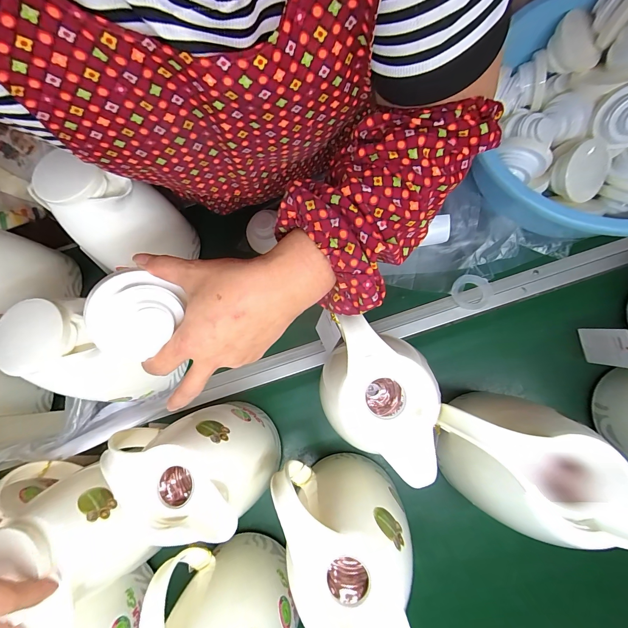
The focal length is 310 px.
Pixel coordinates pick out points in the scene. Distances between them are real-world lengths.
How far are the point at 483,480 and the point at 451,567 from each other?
0.669 ft

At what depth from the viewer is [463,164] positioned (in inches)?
10.18

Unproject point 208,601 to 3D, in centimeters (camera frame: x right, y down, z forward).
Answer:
(-12.0, 32.9, 35.3)

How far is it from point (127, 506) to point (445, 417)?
1.113ft

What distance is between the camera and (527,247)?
45.1 centimetres

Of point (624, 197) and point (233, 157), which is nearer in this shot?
point (233, 157)

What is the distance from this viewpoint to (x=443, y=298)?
0.494 metres

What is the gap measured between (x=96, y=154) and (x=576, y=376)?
637mm

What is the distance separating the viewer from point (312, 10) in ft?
0.621

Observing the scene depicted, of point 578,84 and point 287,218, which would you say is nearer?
point 287,218

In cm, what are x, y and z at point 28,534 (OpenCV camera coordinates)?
(-26.9, 20.8, 29.2)

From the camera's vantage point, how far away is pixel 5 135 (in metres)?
0.791

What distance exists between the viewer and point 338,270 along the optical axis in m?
0.242

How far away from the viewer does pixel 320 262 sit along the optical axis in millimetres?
237

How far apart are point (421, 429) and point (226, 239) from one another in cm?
45.7

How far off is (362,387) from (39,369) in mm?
344

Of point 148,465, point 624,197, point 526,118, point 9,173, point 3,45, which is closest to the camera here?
point 3,45

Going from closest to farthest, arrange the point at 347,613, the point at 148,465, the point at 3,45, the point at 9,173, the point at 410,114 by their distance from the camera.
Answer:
the point at 3,45
the point at 410,114
the point at 347,613
the point at 148,465
the point at 9,173

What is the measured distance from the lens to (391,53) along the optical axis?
0.220 m

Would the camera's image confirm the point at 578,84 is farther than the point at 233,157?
Yes

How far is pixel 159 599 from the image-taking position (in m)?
0.313

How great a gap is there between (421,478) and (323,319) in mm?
229

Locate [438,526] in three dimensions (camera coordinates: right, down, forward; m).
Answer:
(0.179, 0.305, 0.445)
